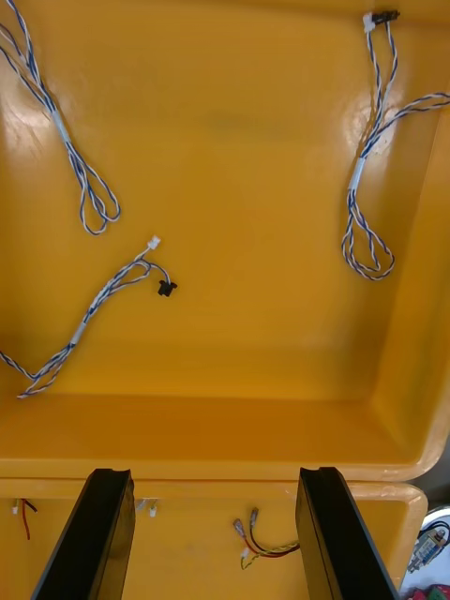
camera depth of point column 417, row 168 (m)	0.247
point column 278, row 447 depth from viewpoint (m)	0.257
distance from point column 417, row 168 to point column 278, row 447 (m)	0.213
